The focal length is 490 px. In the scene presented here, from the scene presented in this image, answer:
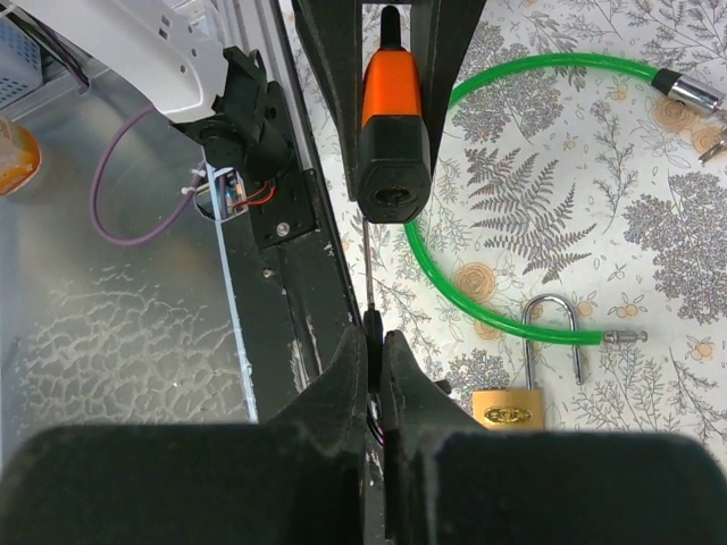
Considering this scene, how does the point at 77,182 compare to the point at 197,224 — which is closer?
the point at 197,224

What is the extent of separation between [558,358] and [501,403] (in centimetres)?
6.4

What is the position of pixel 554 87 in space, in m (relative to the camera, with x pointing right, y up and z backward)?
(0.189, 0.181, -0.476)

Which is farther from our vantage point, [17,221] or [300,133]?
[17,221]

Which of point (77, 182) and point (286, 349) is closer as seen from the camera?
point (286, 349)

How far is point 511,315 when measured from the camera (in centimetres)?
43.7

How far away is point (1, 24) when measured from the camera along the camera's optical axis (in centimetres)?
65.7

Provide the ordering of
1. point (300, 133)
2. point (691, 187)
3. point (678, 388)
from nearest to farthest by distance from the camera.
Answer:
point (678, 388) < point (691, 187) < point (300, 133)

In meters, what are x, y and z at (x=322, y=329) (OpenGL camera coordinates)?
(-0.041, -0.058, -0.495)

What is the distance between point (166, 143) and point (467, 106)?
37.6 cm

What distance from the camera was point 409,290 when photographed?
0.47 m

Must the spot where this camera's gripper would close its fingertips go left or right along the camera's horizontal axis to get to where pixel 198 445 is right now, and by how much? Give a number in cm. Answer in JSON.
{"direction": "left", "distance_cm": 1.6}

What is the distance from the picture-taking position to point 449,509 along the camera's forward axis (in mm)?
31

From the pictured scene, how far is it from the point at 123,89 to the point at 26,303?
1.021ft

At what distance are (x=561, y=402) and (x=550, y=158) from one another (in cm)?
22.5

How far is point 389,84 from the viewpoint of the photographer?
0.492 feet

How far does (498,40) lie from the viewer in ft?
1.67

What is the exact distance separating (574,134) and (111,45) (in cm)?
39.3

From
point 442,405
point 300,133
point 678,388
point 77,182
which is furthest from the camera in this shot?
point 77,182

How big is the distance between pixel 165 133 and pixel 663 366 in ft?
1.99

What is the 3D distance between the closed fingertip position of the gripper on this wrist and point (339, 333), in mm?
342

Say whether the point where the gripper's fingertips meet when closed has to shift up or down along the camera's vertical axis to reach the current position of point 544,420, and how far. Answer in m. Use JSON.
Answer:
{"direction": "down", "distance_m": 0.105}

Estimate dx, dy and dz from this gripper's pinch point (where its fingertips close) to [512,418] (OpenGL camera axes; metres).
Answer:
(0.119, -0.101, -0.251)

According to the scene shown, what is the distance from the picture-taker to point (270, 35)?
0.61 meters

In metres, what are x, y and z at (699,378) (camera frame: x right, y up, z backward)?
(0.267, -0.084, -0.376)

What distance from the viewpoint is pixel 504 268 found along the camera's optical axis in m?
0.45

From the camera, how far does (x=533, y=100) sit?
1.575 ft
